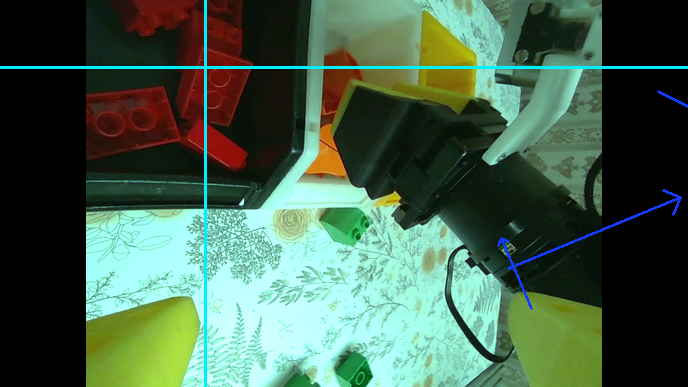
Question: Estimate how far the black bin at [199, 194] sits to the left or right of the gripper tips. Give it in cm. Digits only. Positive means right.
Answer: -9.1

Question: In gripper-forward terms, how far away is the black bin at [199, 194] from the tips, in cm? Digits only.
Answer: 10.0

